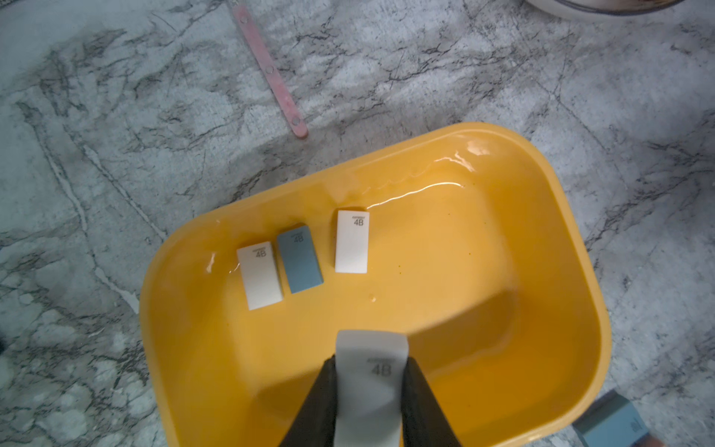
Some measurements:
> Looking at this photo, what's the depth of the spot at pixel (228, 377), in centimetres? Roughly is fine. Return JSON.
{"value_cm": 17}
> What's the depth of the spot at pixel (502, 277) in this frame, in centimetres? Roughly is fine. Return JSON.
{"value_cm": 20}
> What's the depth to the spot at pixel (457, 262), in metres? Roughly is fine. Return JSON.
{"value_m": 0.20}
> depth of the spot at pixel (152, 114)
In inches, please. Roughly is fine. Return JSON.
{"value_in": 8}
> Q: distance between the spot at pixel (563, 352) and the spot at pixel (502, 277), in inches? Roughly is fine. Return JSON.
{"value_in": 2}
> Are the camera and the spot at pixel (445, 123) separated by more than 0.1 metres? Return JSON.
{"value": true}
